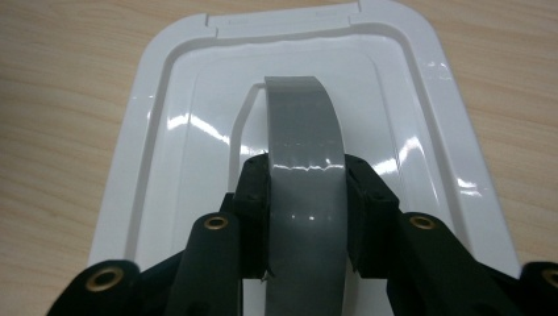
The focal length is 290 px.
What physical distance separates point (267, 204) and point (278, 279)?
0.02 m

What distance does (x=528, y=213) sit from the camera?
0.13 m

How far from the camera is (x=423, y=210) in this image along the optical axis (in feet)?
0.43

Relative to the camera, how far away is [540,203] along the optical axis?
0.423ft

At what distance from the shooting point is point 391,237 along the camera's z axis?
0.07 m

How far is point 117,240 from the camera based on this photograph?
5.23 inches

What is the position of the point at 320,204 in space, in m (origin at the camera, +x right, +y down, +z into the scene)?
(0.012, 0.013, 0.080)

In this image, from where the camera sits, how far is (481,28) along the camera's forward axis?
175mm

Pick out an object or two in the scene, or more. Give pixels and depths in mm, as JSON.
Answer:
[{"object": "white lid", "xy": [165, 104], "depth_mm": 165}]

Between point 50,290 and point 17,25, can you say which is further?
point 17,25

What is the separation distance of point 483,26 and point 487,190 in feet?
0.37

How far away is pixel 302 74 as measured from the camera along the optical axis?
163mm

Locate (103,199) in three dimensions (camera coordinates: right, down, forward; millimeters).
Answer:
(-87, 21, 142)

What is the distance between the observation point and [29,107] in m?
0.17

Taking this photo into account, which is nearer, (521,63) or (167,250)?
(167,250)

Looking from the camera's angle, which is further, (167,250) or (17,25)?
(17,25)

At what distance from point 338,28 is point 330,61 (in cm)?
2.2

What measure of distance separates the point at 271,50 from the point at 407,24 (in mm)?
81
